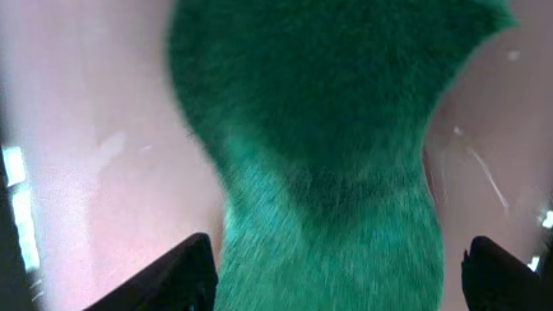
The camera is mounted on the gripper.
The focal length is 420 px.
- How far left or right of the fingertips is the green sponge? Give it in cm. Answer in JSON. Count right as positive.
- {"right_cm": 0.3}
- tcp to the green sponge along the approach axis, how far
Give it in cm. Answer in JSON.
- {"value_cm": 0.8}
